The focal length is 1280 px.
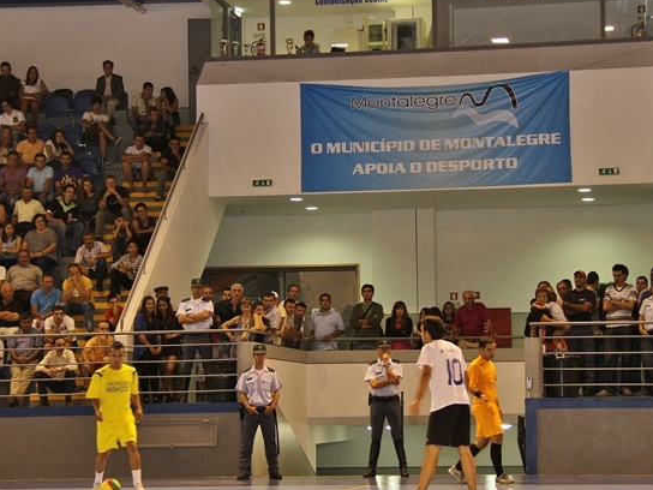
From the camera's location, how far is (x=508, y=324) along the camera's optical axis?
76.2 feet

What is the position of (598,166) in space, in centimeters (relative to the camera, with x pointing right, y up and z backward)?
(490, 142, -2292)

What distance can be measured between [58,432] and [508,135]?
31.9 ft

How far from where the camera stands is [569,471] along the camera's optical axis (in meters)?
17.8

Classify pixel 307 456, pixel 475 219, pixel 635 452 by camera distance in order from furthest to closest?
pixel 475 219
pixel 307 456
pixel 635 452

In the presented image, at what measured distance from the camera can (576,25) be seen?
76.7 ft

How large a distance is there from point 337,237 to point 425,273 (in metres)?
2.08

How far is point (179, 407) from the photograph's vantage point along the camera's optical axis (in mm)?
18854

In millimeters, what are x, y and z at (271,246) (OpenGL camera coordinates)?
(-1135, -38, -26622)

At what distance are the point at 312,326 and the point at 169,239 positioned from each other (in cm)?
292

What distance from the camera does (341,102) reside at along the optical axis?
2393 centimetres

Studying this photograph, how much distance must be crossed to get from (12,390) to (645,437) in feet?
31.3

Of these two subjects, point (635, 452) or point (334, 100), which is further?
point (334, 100)

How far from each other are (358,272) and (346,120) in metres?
3.71

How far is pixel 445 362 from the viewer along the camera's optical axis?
491 inches

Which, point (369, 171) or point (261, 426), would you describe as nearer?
point (261, 426)

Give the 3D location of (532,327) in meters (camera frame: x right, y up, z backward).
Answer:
(3.00, -1.20, -18.52)

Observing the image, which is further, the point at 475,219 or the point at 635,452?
the point at 475,219

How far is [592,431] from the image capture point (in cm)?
1784

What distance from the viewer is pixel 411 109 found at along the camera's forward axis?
23.8m

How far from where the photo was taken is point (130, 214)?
23.3 m

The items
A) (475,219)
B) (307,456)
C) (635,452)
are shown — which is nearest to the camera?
(635,452)

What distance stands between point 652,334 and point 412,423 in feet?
18.0
